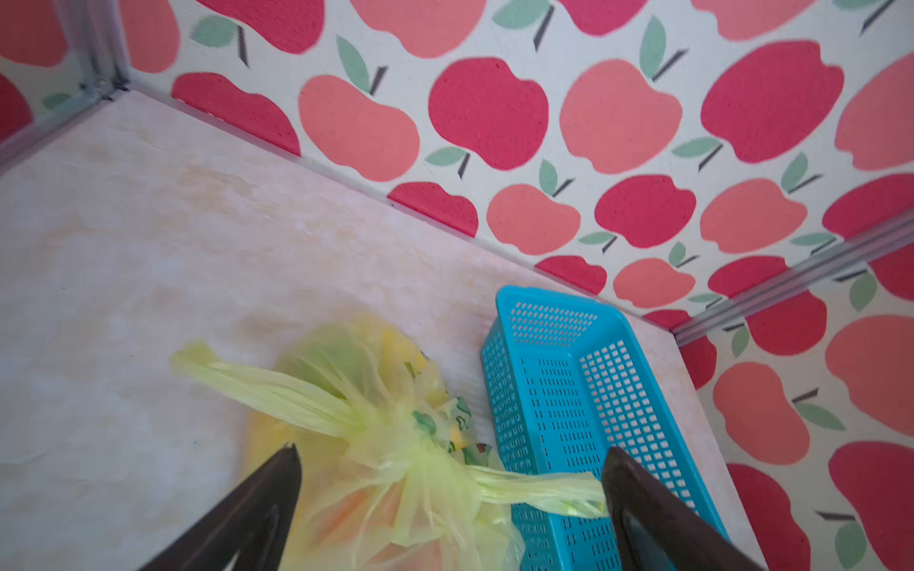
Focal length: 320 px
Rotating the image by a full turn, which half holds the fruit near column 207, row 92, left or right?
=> Left
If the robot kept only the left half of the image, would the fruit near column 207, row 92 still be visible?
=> Yes
